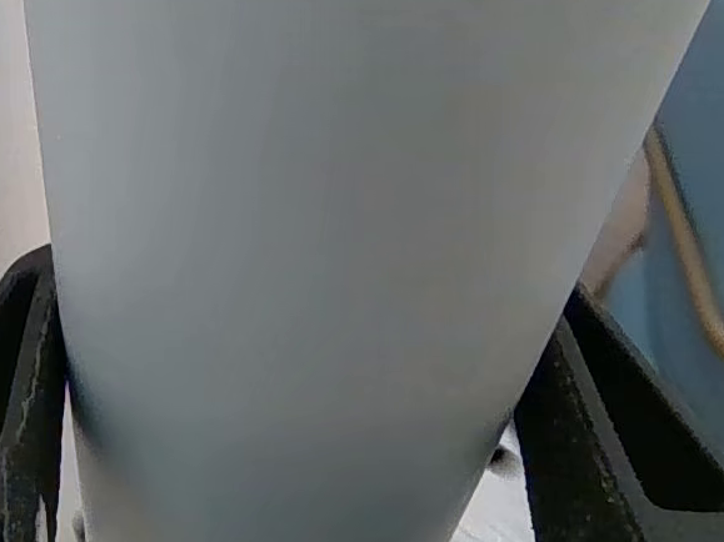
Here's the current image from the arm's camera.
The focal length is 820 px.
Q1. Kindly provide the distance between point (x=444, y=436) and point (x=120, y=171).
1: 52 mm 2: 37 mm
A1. 1: 52 mm

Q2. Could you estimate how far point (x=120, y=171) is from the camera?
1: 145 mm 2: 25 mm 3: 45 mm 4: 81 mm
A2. 4: 81 mm

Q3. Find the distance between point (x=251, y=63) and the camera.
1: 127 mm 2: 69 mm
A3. 2: 69 mm

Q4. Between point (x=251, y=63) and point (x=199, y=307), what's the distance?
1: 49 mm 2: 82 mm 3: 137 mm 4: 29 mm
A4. 4: 29 mm

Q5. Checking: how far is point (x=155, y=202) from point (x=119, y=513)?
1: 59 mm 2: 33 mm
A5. 1: 59 mm

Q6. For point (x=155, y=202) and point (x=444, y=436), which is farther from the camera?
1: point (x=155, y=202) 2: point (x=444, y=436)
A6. 2: point (x=444, y=436)

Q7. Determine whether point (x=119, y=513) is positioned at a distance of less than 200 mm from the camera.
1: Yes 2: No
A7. 1: Yes

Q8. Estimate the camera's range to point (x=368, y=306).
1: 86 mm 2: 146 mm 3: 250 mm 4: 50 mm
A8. 1: 86 mm

